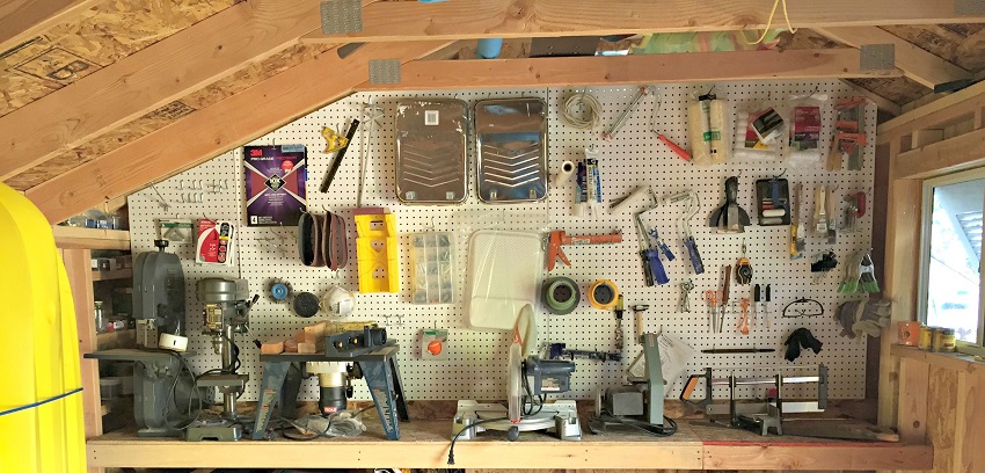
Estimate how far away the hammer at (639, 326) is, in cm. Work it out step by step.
Edges: (642, 304), (636, 342)
Actual span across the line of sight ≈ 15.8 cm
Span in pixels = √((642 - 636)² + (342 - 304)²) = 38 px
Focal length ≈ 560 px
Distance from the camera = focal length · actual span / span in pixels = 560 · 15.8 / 38 = 232.8 cm
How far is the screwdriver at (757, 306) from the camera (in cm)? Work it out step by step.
Edges: (757, 283), (756, 325)
Actual span across the line of sight ≈ 16.6 cm
Span in pixels = √((757 - 756)² + (325 - 283)²) = 42 px
Distance from the camera = focal length · actual span / span in pixels = 560 · 16.6 / 42 = 221.3 cm
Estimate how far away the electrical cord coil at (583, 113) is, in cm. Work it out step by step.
Edges: (560, 111), (601, 111)
Actual span across the line of sight ≈ 16.6 cm
Span in pixels = 601 - 560 = 41 px
Distance from the camera = focal length · actual span / span in pixels = 560 · 16.6 / 41 = 226.7 cm
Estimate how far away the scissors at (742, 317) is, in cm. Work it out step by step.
Edges: (743, 298), (742, 334)
Actual span across the line of sight ≈ 14.7 cm
Span in pixels = √((743 - 742)² + (334 - 298)²) = 36 px
Distance from the camera = focal length · actual span / span in pixels = 560 · 14.7 / 36 = 228.7 cm
